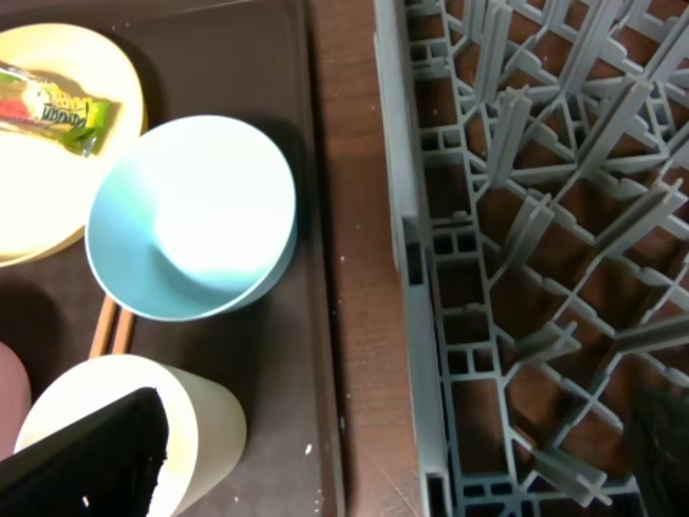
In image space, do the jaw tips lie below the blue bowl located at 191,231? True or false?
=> true
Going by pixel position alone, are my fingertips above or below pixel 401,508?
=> above
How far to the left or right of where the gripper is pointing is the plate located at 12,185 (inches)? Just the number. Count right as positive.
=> -10.3
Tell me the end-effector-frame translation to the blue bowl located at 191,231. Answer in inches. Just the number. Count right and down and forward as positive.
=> (-4.9, 1.4, 7.9)
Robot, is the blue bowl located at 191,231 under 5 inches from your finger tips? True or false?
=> false
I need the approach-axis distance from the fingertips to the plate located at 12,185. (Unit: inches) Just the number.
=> 9.4
